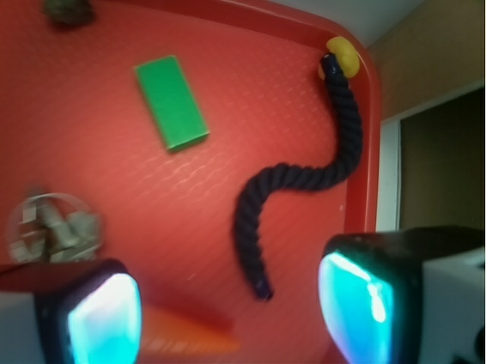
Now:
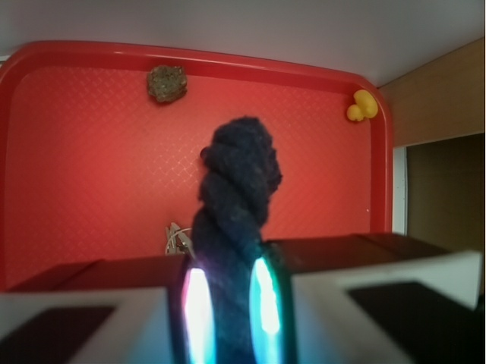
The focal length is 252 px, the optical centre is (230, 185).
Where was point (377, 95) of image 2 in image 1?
[359, 48]
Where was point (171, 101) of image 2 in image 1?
[73, 25]
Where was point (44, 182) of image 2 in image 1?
out of view
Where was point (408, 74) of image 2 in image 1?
[400, 22]
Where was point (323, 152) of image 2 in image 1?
[282, 118]
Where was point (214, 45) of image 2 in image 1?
out of view
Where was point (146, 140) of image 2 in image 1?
[31, 72]
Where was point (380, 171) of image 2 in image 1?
[362, 152]
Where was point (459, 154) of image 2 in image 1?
[473, 129]
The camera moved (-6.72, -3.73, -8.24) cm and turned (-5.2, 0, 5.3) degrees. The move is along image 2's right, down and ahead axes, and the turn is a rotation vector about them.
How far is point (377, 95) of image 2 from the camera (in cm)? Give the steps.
Match in image 1: (359, 48)
Lens distortion: too large to triangulate
Depth by eye ≈ 26.7 cm
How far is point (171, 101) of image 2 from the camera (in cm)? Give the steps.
Match in image 1: (73, 25)
Lens distortion: too large to triangulate
Depth by eye ≈ 23.6 cm
